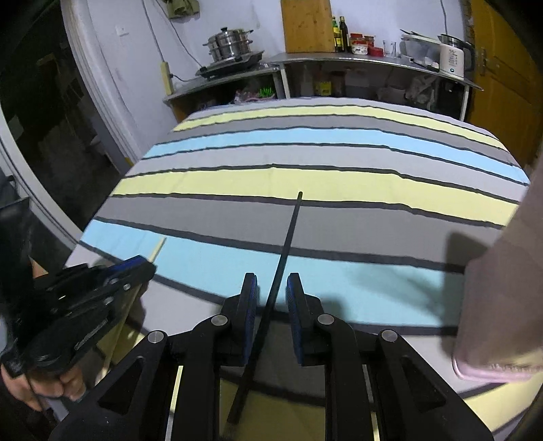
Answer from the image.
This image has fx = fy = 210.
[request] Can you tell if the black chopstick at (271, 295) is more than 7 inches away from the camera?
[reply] No.
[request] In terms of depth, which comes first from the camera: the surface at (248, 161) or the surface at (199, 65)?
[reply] surface at (248, 161)
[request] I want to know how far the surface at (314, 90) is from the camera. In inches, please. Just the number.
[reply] 43.3
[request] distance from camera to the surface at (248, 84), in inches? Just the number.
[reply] 37.7
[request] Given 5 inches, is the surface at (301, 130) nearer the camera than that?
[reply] No.
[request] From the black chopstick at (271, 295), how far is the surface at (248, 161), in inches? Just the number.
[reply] 6.8
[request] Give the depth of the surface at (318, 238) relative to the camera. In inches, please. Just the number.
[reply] 6.4
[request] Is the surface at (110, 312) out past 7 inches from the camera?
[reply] No.
